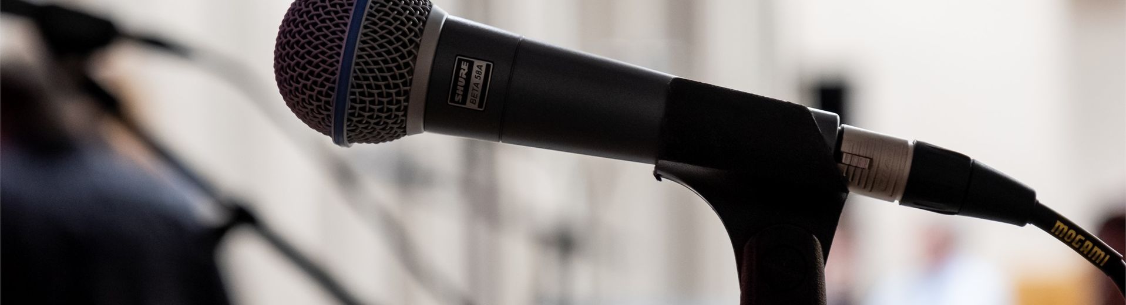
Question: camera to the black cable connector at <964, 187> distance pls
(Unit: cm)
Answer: 37.3 centimeters

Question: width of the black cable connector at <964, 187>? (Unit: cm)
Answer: 1.7 centimeters

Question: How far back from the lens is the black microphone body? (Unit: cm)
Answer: 35.9 centimeters

